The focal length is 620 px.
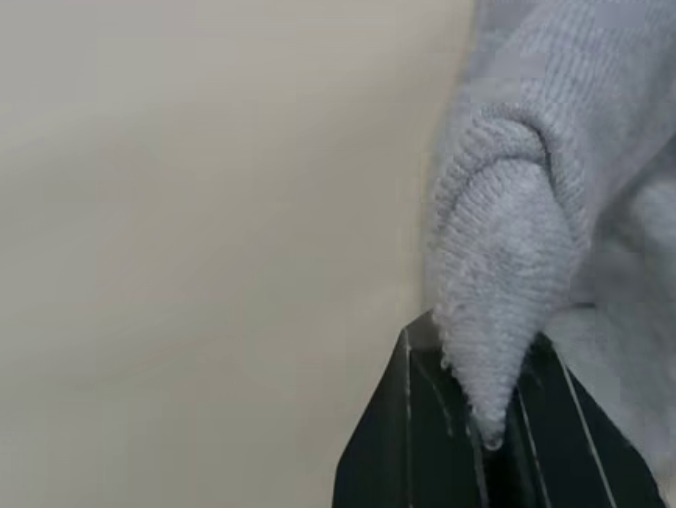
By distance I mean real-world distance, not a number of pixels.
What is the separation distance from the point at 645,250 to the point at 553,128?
0.151 feet

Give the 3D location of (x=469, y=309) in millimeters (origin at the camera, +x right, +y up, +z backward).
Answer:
(15, -6, -69)

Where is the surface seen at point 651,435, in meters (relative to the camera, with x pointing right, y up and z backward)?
(0.057, -0.033, -0.105)

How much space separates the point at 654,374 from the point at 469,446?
0.202 ft

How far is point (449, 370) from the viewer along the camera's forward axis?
0.068m

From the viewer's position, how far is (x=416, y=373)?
0.218 feet

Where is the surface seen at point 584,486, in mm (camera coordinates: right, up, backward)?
(24, -23, -58)

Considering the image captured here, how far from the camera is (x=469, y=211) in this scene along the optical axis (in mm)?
72

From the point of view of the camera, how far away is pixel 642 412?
0.107 m

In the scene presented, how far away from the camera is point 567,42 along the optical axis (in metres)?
0.085

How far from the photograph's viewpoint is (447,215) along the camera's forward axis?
0.240 feet

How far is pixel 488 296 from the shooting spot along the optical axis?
6.9cm

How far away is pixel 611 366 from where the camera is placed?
105 millimetres

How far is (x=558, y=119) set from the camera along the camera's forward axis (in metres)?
0.076
